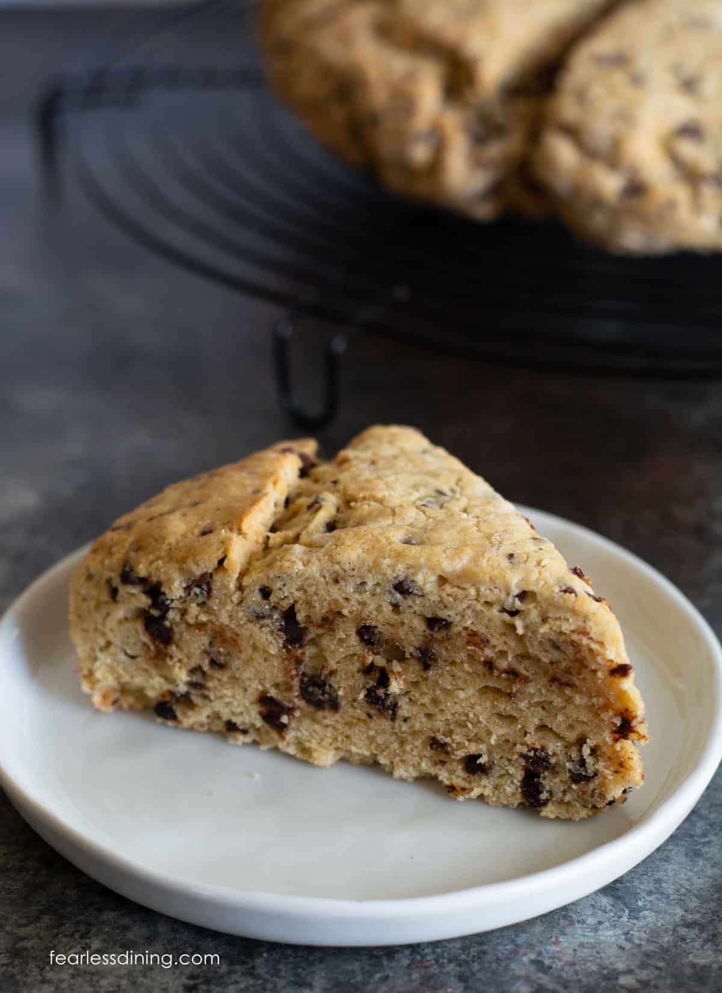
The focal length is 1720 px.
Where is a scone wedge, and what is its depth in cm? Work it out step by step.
Pixel: (364, 625)
Edge pixels: (91, 550), (642, 705)
Size in pixels = √((642 − 91)² + (705 − 550)²) = 572 px
Real size ≈ 10.5 cm
Depth = focal length × real size / size in pixels = 1720 × 10.5 / 572 = 31.6 cm
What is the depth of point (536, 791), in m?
0.306
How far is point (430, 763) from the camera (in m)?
0.317
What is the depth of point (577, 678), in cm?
30.1
